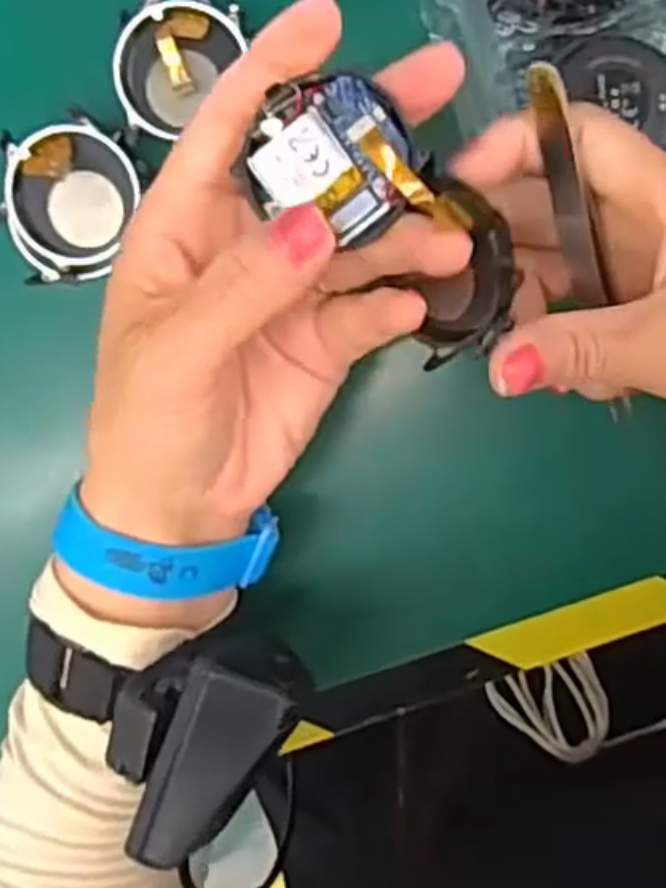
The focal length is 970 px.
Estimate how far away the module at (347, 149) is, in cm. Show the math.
Edge pixels: (243, 160), (429, 160)
Actual size ~ 4.5 cm
Size in pixels = 429 - 243 = 186 px
Distance = focal length * actual size / size in pixels = 970 * 4.5 / 186 = 23.5 cm
